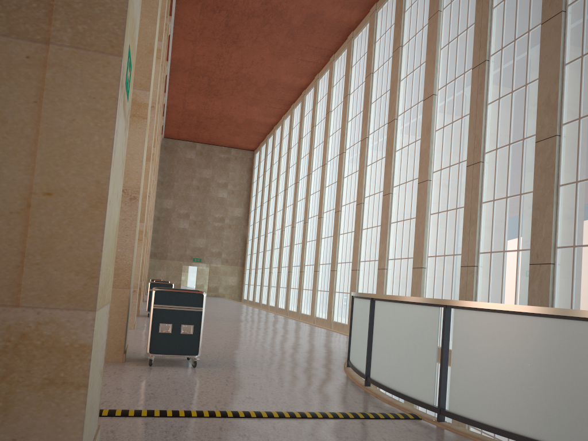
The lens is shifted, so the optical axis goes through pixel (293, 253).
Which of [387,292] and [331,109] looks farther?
[331,109]

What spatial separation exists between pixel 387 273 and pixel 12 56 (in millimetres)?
20401

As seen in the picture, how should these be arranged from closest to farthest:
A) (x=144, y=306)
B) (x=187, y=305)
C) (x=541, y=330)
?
1. (x=541, y=330)
2. (x=187, y=305)
3. (x=144, y=306)

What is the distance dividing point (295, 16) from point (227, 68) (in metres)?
9.30

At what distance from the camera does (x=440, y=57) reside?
2042cm

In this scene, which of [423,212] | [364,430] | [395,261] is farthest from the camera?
[395,261]

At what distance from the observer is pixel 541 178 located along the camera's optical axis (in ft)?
46.5

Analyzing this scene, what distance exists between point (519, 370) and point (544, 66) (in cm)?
1154

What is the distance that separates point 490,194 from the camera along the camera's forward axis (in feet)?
54.2

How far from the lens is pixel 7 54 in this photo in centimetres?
393

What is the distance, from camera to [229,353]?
12.7 meters

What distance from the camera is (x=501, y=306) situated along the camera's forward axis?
647 centimetres

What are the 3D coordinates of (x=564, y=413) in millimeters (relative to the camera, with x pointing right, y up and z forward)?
(3066, -1811, 5753)

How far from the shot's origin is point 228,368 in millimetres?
10495

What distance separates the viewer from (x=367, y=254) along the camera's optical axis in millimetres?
25576

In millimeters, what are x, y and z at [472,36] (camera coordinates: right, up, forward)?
(6471, 7864, 18384)

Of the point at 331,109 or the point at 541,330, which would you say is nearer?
the point at 541,330

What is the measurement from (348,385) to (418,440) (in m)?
3.36

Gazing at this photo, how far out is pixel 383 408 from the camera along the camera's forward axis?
26.0 ft

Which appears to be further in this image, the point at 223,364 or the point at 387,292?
the point at 387,292

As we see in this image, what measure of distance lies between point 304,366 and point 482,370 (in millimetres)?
5442

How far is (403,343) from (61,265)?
19.0 feet

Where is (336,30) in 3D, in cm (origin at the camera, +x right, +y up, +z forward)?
(253, 1342, 3049)
